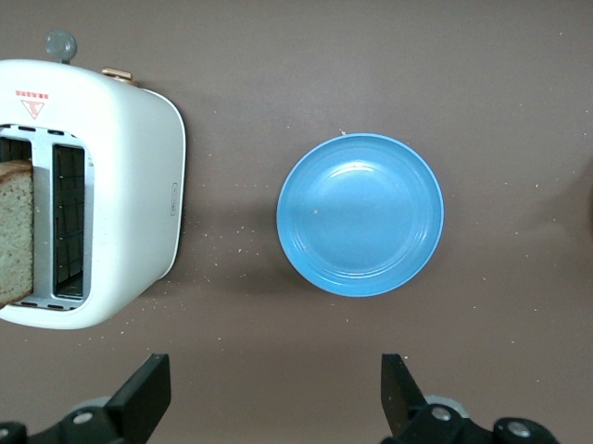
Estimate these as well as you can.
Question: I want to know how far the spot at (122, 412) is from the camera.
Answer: 114mm

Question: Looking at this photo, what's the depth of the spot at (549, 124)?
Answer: 432mm

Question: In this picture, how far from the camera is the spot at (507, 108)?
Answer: 428mm

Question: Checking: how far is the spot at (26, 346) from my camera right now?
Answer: 485mm

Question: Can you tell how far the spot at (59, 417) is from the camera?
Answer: 507mm

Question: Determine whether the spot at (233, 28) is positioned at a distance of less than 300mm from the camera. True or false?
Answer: false

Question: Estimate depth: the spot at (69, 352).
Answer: 488mm

